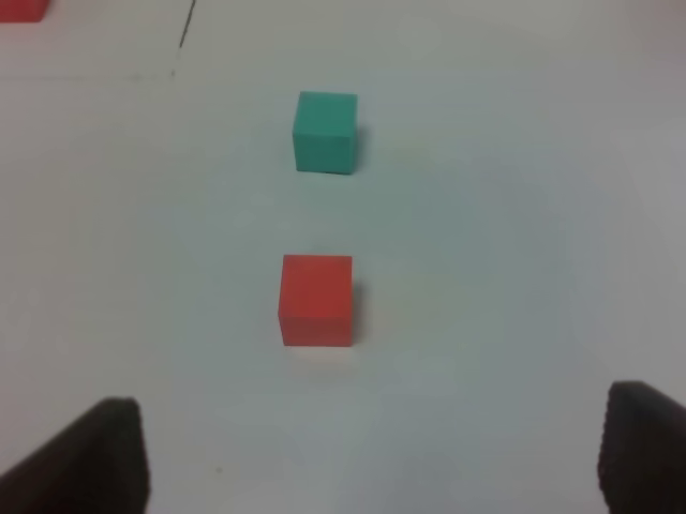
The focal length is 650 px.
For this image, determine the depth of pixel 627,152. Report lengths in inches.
Approximately 18.6 in.
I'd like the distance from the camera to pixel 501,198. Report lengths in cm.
Approximately 44.8 cm.
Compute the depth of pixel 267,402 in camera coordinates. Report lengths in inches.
About 14.3 in.
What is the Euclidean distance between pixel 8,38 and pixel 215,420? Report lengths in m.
Looks like 0.403 m.
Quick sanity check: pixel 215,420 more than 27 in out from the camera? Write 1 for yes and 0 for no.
0
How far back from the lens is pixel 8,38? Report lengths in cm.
It's 55.9 cm away.
